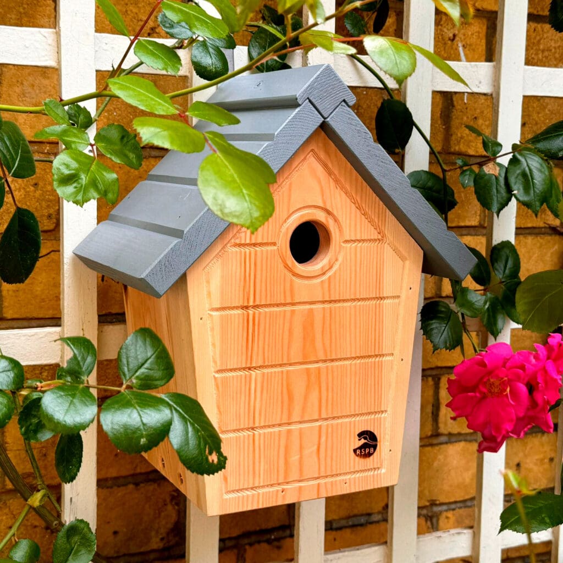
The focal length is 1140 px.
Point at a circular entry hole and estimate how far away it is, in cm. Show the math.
Position in the image: (309, 242)
Edges: (300, 263), (318, 223)
Span in pixels = √((318 - 300)² + (263 - 223)²) = 44 px
True span ≈ 3.3 cm
Depth = focal length × true span / span in pixels = 1140 × 3.3 / 44 = 85.5 cm
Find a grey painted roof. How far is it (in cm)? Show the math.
Position in the image: (268, 135)
Edges: (74, 250), (384, 152)
Span in pixels = √((384 - 74)² + (250 - 152)²) = 325 px
True span ≈ 21.5 cm
Depth = focal length × true span / span in pixels = 1140 × 21.5 / 325 = 75.4 cm
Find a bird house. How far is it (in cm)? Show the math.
Position in the image: (284, 295)
Edges: (277, 72), (291, 501)
Span in pixels = √((291 - 277)² + (501 - 72)²) = 429 px
True span ≈ 28.9 cm
Depth = focal length × true span / span in pixels = 1140 × 28.9 / 429 = 76.8 cm
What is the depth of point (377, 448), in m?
0.813
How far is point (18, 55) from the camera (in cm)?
82.5
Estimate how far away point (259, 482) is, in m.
0.769
